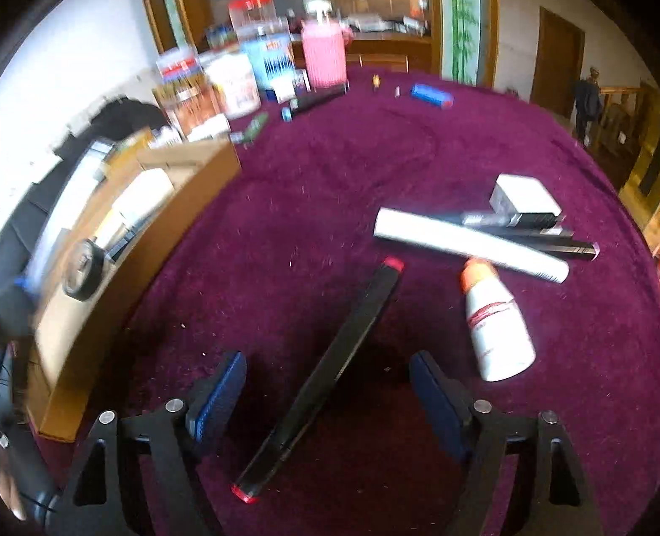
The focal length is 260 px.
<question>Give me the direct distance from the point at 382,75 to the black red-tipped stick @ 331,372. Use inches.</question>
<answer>24 inches</answer>
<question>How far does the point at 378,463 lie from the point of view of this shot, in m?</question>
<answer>0.09 metres</answer>
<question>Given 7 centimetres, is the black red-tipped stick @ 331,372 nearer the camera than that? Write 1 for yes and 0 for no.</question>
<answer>0</answer>
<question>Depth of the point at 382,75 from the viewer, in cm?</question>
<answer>46 centimetres</answer>
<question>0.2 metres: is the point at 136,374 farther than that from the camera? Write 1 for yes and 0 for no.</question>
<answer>0</answer>
